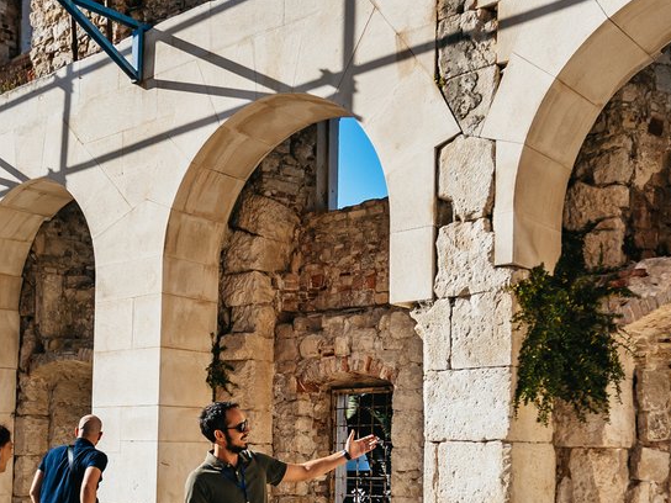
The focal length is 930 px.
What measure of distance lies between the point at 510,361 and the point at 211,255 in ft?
9.84

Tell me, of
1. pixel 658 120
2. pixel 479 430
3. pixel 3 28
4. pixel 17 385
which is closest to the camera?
pixel 479 430

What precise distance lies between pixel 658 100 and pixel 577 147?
96 centimetres

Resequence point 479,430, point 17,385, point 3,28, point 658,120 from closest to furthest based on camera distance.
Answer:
point 479,430
point 658,120
point 17,385
point 3,28

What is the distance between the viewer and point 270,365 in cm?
794

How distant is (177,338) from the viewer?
280 inches

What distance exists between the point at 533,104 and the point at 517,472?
205 centimetres

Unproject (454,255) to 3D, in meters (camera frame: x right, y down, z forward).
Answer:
(0.69, 0.04, 5.56)

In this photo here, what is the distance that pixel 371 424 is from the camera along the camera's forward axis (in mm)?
7842

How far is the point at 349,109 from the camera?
6.23 meters

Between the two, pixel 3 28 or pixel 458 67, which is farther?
pixel 3 28

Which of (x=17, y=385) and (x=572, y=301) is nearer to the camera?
(x=572, y=301)

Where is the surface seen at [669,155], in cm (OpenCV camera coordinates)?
(217, -60, 639)

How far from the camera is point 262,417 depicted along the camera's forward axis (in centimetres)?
776

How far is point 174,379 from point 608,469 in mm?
3257

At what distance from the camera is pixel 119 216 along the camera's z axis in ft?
24.5

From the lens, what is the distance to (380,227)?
25.7ft

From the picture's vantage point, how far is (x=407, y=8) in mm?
6057

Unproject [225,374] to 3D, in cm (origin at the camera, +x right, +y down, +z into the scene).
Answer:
(-91, 101, 749)

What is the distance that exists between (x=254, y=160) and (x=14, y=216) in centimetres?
279

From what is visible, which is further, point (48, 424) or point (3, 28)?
point (3, 28)

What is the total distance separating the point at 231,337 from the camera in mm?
7885

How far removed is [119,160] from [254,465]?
12.8ft
